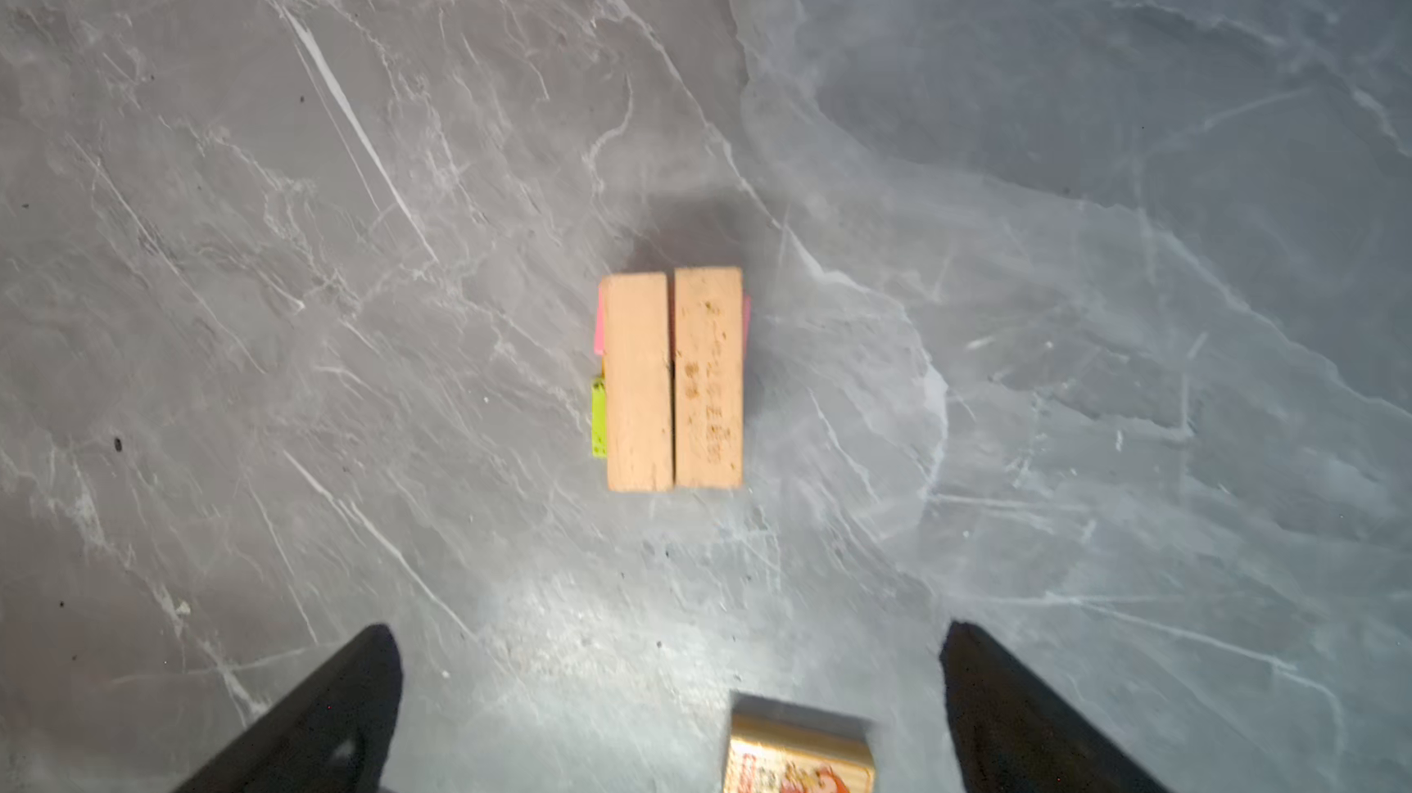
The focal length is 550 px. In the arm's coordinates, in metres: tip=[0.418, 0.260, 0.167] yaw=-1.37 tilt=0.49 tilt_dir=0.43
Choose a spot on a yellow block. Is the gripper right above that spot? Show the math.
Yellow block: pixel (798, 774)
Where the gripper would land: (699, 489)
Offset right in the picture ≈ 0.040 m
Offset up in the picture ≈ -0.118 m
Picture right, in the arm's axes = (cos(yaw), sin(yaw)) = (cos(-1.37), sin(-1.37)) = (0.199, -0.980)
Picture up, in the arm's axes = (-sin(yaw), cos(yaw)) = (0.980, 0.199)
Move = offset right * picture right + offset up * picture up = 0.040 * (0.199, -0.980) + (-0.118) * (0.980, 0.199) = (-0.108, -0.063) m
Goal = tip + move = (0.418, 0.260) + (-0.108, -0.063) = (0.310, 0.197) m
Length of the move = sqrt((-0.108)^2 + (-0.063)^2) = 0.125 m
Lined up (within 0.02 m)? 0.125 >= 0.02, so no
